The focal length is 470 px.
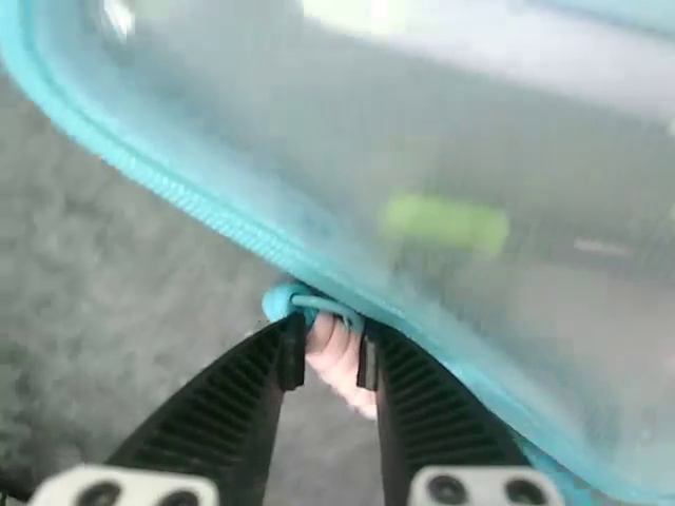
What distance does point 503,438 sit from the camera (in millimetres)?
88

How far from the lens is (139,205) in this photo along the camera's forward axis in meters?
0.114

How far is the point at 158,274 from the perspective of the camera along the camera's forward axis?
127mm

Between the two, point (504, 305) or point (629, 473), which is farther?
point (629, 473)

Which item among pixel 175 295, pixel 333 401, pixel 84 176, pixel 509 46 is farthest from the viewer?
pixel 333 401

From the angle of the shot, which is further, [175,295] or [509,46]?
[175,295]

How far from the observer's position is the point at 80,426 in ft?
0.574

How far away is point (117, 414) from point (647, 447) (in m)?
0.178

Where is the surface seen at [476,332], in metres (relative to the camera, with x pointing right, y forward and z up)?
(0.034, 0.126, -0.021)

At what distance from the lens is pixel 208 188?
0.110m

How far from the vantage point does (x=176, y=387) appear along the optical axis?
15.6 centimetres

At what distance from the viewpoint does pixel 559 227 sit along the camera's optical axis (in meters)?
0.109

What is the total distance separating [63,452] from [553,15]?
21.8cm

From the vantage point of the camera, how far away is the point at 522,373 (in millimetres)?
133

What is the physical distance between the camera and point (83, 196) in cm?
11.4

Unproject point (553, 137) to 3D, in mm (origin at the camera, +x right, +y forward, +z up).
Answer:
(41, 96, 23)

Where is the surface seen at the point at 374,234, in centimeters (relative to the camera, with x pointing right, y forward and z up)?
(0.7, 11.4, 0.5)

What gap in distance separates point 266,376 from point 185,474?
0.028 meters

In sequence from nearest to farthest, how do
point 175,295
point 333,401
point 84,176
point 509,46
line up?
point 509,46 → point 84,176 → point 175,295 → point 333,401

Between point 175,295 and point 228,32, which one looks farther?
point 175,295

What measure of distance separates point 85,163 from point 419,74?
0.251 feet

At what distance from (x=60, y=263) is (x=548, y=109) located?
125mm

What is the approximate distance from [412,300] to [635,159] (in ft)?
0.190
